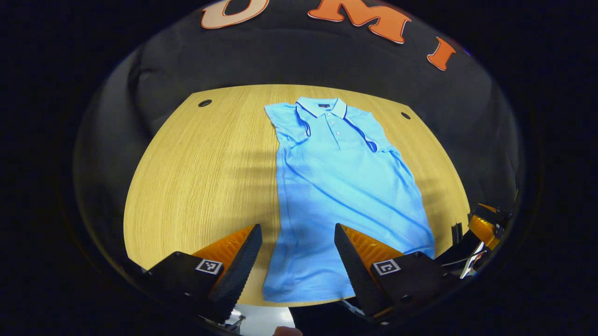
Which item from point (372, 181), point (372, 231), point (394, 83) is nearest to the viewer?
point (372, 231)

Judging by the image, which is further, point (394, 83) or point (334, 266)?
point (394, 83)

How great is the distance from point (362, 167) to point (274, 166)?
19.2 cm

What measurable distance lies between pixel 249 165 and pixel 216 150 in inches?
4.00

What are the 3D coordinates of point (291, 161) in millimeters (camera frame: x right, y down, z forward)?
(-16, -23, 302)

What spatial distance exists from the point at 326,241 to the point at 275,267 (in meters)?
0.098

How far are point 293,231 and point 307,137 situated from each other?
22.9cm

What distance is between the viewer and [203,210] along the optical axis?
23.3 centimetres

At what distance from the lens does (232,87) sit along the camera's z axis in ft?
1.670

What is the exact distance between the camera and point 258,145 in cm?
32.9

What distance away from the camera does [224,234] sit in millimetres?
216

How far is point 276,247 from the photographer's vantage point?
211 millimetres

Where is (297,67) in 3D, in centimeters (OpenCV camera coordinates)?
(-0.7, -45.4, 44.8)

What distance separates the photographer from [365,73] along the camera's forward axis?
444 millimetres

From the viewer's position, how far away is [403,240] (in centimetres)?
22.3

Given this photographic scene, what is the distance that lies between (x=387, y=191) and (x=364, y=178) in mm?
63

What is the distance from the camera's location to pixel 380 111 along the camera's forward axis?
490 millimetres

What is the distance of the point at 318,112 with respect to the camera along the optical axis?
0.413 meters

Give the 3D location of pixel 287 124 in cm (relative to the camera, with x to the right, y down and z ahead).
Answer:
(-3.0, -13.7, 36.7)

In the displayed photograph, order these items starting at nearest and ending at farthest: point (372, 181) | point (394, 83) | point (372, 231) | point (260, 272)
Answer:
1. point (260, 272)
2. point (372, 231)
3. point (372, 181)
4. point (394, 83)

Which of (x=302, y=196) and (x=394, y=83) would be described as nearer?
(x=302, y=196)

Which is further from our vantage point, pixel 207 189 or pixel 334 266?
pixel 207 189
